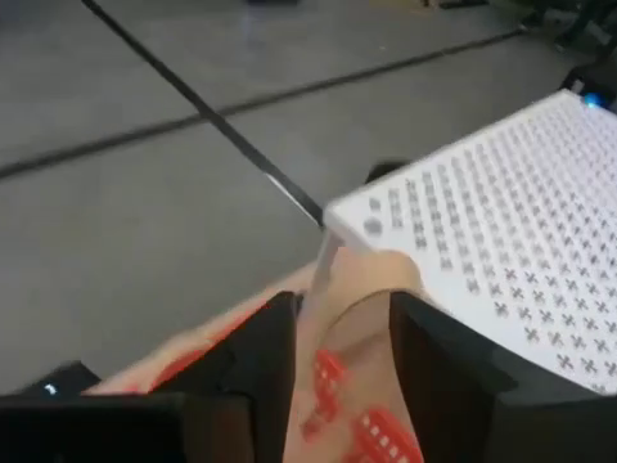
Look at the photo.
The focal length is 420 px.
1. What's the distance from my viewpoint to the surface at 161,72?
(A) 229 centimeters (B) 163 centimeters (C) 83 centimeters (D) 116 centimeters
(A) 229 centimeters
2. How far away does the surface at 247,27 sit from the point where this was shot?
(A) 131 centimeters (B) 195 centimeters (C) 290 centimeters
(C) 290 centimeters
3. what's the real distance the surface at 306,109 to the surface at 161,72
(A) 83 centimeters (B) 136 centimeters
(A) 83 centimeters
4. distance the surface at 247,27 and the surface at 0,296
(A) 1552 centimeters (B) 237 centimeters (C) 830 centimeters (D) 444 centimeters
(B) 237 centimeters
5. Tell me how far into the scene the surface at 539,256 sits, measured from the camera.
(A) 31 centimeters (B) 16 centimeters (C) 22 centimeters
(C) 22 centimeters
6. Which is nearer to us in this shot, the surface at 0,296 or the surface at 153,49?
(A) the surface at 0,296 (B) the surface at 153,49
(A) the surface at 0,296
